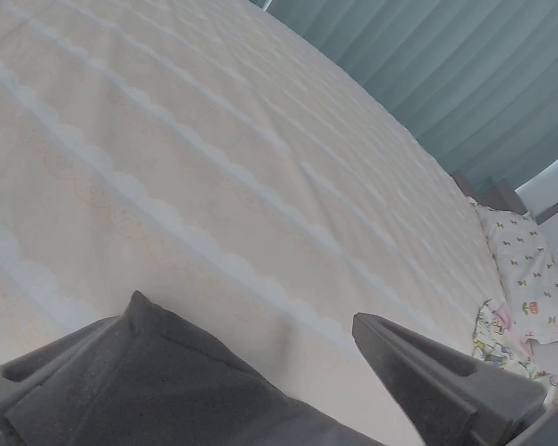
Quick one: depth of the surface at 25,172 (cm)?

The surface at 25,172 sits about 9.1 cm away.

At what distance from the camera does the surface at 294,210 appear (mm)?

I'd say 218 mm.

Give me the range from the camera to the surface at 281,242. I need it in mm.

The surface at 281,242 sits about 189 mm away.

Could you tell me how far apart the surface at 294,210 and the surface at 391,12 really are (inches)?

49.5 in or so.

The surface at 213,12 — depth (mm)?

397 mm from the camera.

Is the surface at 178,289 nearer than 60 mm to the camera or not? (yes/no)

no

